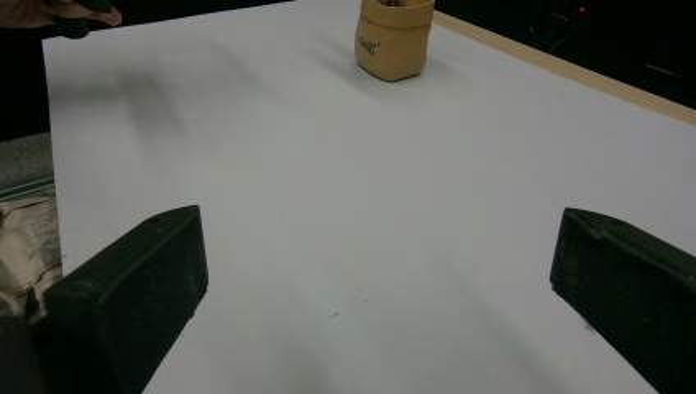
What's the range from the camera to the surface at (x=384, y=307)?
Looks like 0.19 m.
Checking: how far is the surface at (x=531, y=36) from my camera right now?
1.72 m from the camera.
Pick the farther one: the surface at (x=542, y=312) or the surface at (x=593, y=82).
The surface at (x=593, y=82) lies farther out.
